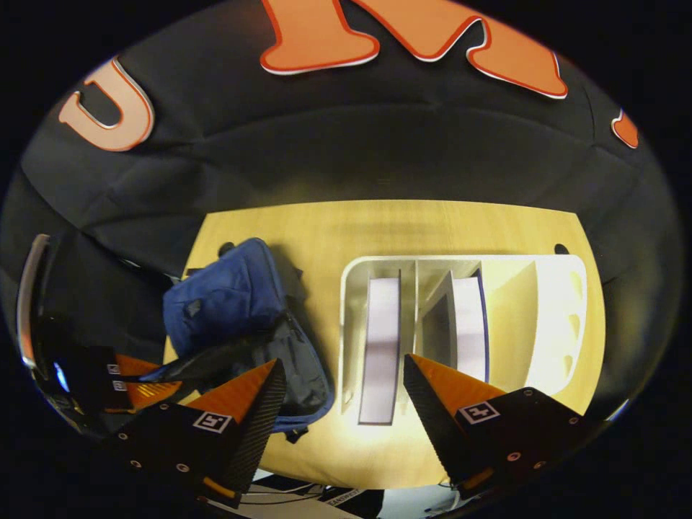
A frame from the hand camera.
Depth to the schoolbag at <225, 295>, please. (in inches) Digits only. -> 14.5
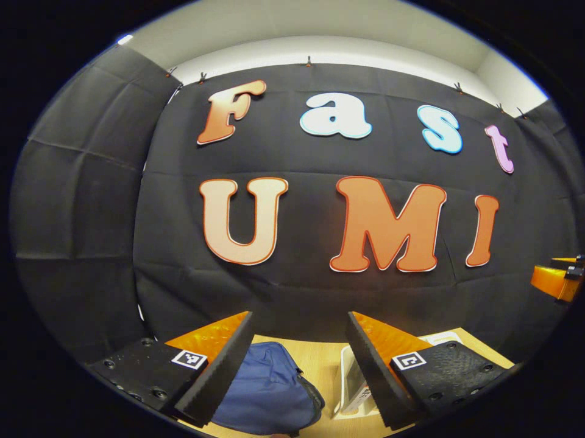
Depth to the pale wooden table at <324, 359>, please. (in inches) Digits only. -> 20.3
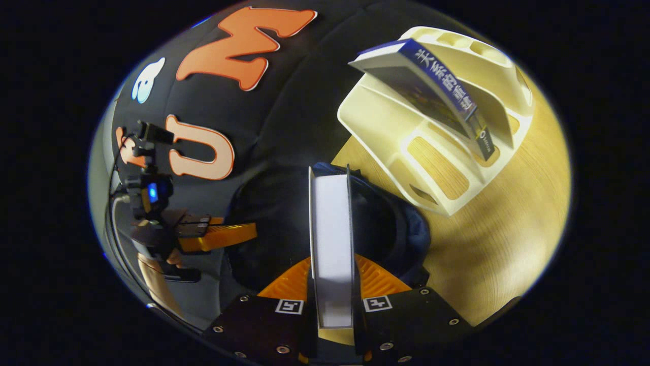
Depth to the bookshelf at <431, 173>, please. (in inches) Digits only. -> 10.8
